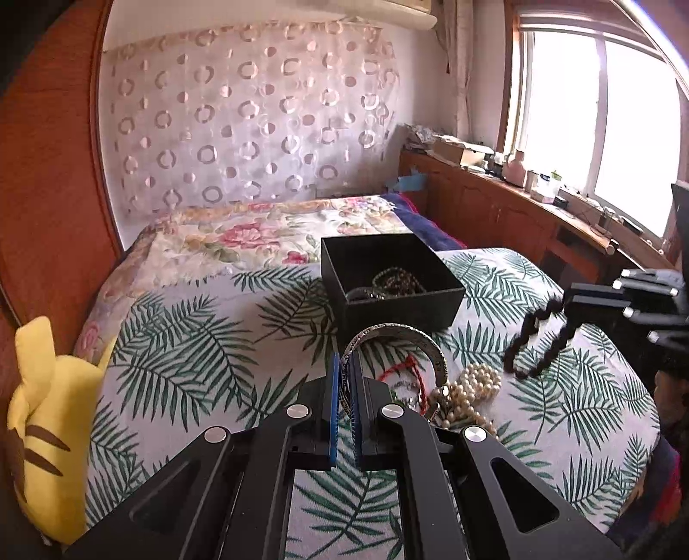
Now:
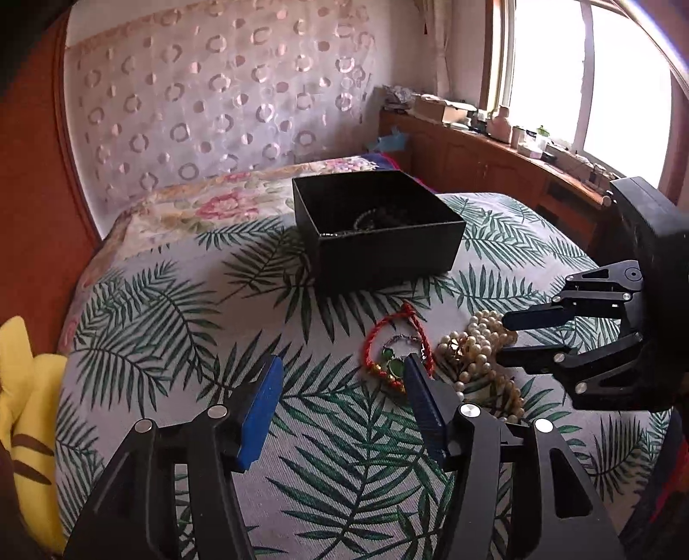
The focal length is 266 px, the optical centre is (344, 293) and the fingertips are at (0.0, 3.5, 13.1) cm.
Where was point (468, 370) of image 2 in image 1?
[454, 412]
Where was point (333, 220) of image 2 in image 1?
[354, 276]
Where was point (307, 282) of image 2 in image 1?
[331, 331]
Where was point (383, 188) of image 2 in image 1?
[399, 251]
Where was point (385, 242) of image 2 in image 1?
[397, 305]
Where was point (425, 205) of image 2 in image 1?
[434, 270]
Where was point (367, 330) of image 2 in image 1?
[377, 376]
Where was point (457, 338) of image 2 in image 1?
[449, 386]
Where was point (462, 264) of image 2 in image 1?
[461, 321]
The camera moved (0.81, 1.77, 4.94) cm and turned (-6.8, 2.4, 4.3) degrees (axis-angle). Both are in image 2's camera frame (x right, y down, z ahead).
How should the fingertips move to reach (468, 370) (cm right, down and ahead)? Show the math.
In image 1: (454, 412)
Lens distortion: too large to triangulate
Depth ≈ 15.7 cm
Right of the camera ≈ 8.2 cm
Down from the camera ≈ 5.1 cm
From the fingertips = (right, down, depth) - fingertips = (8.2, 5.1, 15.7) - (0.0, 3.5, 13.1) = (8.2, 1.6, 2.6) cm
Between the fingers? no
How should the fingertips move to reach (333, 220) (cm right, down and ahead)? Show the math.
In image 1: (354, 276)
Lens distortion: small
With the camera's turn undone = (354, 276) rotated by (6.8, -2.4, -4.3) degrees = (340, 244)
Disparity in y = 244 - 220 = 24 px
Pixels from centre = 244 - 293 = -49 px
Depth = (focal length · move down - pixels from centre · move ahead) / disparity = (266 · 1.77 - (-49) · 4.94) / 24 = (470.82 - (-242.06)) / 24 = 712.88 / 24 = 29.7 cm
Right of the camera ≈ -1.2 cm
Down from the camera ≈ -8.3 cm
From the fingertips = (right, down, depth) - fingertips = (-1.2, -8.3, 29.7) - (0.0, 3.5, 13.1) = (-1.2, -11.8, 16.6) cm
Between the fingers? no
